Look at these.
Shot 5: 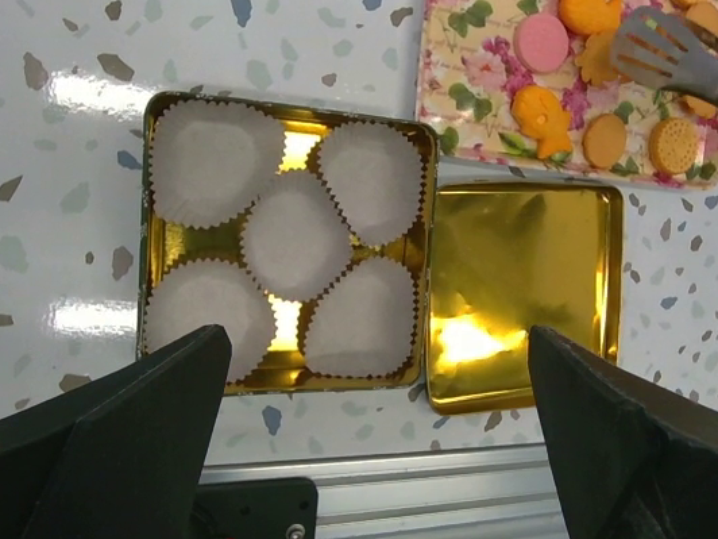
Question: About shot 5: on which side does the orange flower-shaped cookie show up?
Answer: right

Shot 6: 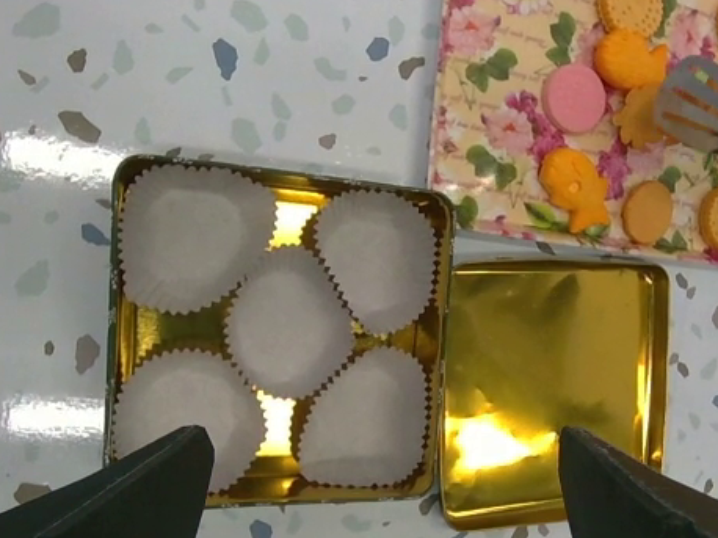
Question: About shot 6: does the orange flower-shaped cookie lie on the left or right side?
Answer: right

